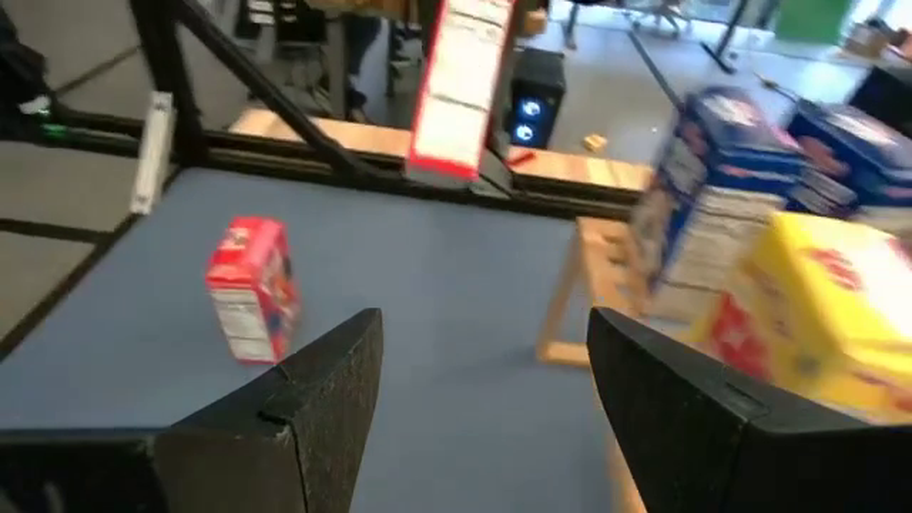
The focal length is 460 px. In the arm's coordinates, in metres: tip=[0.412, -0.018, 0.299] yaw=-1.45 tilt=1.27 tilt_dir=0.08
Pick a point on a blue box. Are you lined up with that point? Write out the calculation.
Blue box: at (852, 187)
Where the gripper would land if lowered straight down: below the picture
Offset right in the picture ≈ 0.196 m
Offset up in the picture ≈ 0.130 m
Picture right, in the arm's axes = (cos(yaw), sin(yaw)) = (cos(-1.45), sin(-1.45)) = (0.121, -0.993)
Picture up, in the arm's axes = (-sin(yaw), cos(yaw)) = (0.993, 0.121)
Move = offset right · picture right + offset up · picture up = 0.196 · (0.121, -0.993) + 0.130 · (0.993, 0.121) = (0.153, -0.179) m
Target = tip + move = (0.412, -0.018) + (0.153, -0.179) = (0.565, -0.197) m
Length of the move = √(0.153² + (-0.179)²) = 0.235 m
Lined up (within 0.02 m)? 0.235 ≥ 0.02, so no
